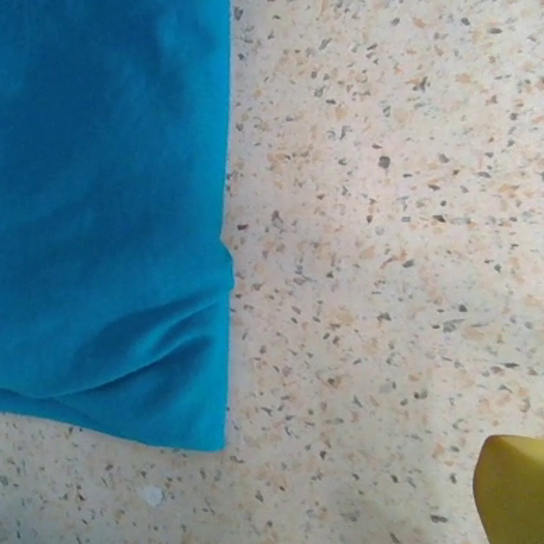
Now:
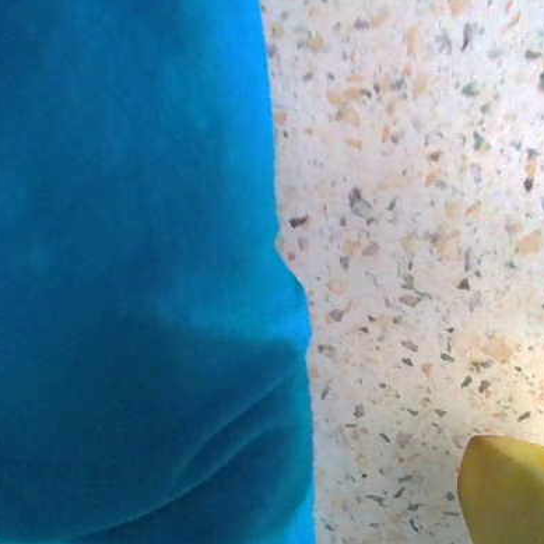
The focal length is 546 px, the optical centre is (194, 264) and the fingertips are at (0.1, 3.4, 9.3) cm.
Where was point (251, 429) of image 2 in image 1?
[186, 332]
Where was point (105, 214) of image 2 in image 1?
[127, 197]
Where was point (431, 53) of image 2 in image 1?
[324, 139]
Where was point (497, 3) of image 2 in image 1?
[360, 116]
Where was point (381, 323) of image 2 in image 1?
[281, 294]
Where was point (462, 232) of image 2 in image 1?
[331, 243]
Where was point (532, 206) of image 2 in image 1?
[370, 231]
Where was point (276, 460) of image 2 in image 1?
[201, 361]
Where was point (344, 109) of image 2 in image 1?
[275, 165]
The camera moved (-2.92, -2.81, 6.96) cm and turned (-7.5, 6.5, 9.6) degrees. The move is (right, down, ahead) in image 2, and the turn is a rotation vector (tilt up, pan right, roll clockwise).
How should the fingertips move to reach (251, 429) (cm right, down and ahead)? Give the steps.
Same point in image 1: (186, 332)
Lens distortion: small
Corrected for the turn = (186, 332) rotated by (7.5, -6.5, -9.6) degrees = (130, 266)
Disparity in y = 266 - 429 = -163 px
Pixels from centre = 266 - 264 = 2 px
Depth = (focal length × move down - pixels from centre × move ahead) / disparity = (546 × (-2.81) - 2 × 6.96) / (-163) = (-1534.26 - 13.92) / (-163) = -1548.18 / (-163) = 9.5 cm
Right of the camera = (x - centre x) × depth / focal length = (251 - 194) × 9.5 / 546 = 1.0 cm
Down from the camera = (y - centre y) × depth / focal length = (429 - 264) × 9.5 / 546 = 2.9 cm
Offset = (right, down, depth) - fingertips = (1.0, 2.9, 9.5) - (0.1, 3.4, 9.3) = (0.9, -0.5, 0.2) cm
Between the fingers? yes
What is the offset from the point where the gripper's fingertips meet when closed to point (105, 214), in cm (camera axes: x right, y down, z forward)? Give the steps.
Same point in image 1: (127, 197)
Lens distortion: small
Corrected for the turn = (127, 197) rotated by (7.5, -6.5, -9.6) degrees = (44, 139)
Disparity in y = 139 - 214 = -75 px
Pixels from centre = 139 - 264 = -125 px
Depth = (focal length × move down - pixels from centre × move ahead) / disparity = (546 × (-2.81) - (-125) × 6.96) / (-75) = (-1534.26 - (-870)) / (-75) = -664.26 / (-75) = 8.9 cm
Right of the camera = (x - centre x) × depth / focal length = (105 - 194) × 8.9 / 546 = -1.5 cm
Down from the camera = (y - centre y) × depth / focal length = (214 - 264) × 8.9 / 546 = -0.8 cm
Offset = (right, down, depth) - fingertips = (-1.5, -0.8, 8.9) - (0.1, 3.4, 9.3) = (-1.6, -4.2, -0.4) cm
Between the fingers? no
